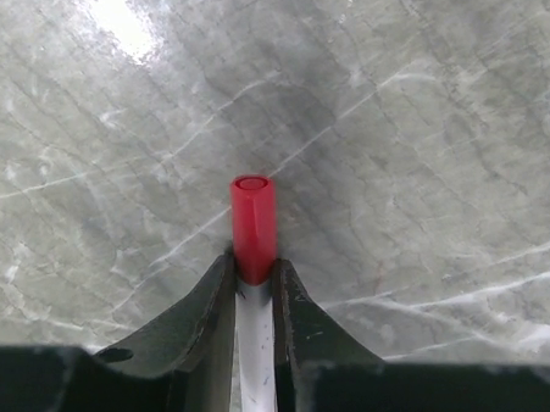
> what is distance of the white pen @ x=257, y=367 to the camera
Roughly 6.2 inches.
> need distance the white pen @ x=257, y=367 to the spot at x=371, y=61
Roughly 4.0 inches.
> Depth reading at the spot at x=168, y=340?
Depth: 3.3 inches.
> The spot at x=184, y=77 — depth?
Maybe 4.9 inches.
